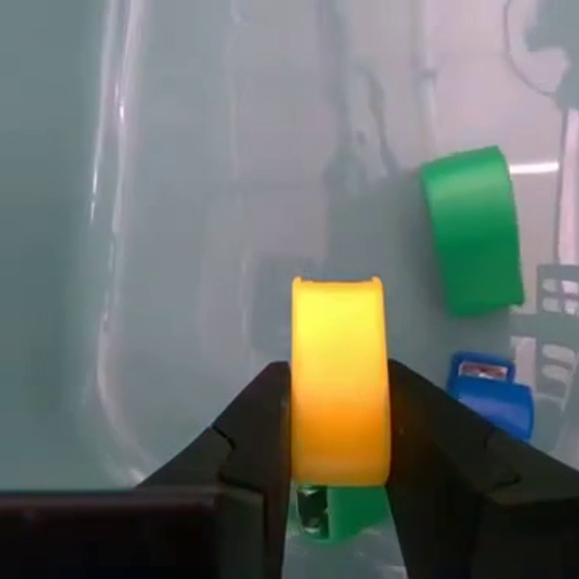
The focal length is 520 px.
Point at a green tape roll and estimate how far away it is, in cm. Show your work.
Location: (465, 179)
Opposite edges: (460, 154), (492, 310)
Size in pixels = sqrt((492 - 460)^2 + (310 - 154)^2) = 159 px
Physical size ≈ 3.8 cm
Distance = focal length * physical size / size in pixels = 520 * 3.8 / 159 = 12.4 cm
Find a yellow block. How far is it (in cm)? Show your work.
Location: (340, 367)
Opposite edges: (340, 282), (340, 484)
Size in pixels = 484 - 282 = 202 px
Physical size ≈ 3.7 cm
Distance = focal length * physical size / size in pixels = 520 * 3.7 / 202 = 9.5 cm
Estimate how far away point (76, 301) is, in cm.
16.6
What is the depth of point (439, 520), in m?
0.070
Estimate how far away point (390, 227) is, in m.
0.140
